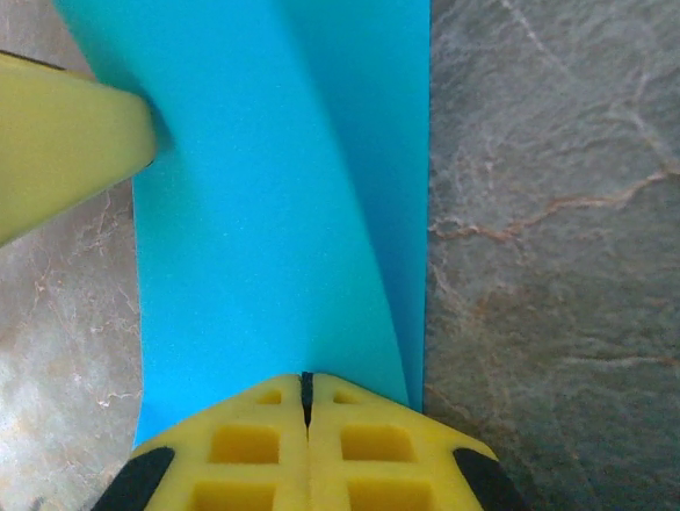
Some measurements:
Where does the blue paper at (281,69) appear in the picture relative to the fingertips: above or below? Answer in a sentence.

The blue paper at (281,69) appears above the fingertips in the picture.

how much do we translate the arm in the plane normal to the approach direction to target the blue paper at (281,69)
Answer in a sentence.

Move 0.6 cm to the left and 6.2 cm up.

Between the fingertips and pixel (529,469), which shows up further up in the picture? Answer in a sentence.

The fingertips are further up in the picture.

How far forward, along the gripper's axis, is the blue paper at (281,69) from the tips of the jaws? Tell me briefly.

Around 2.2 cm to go.

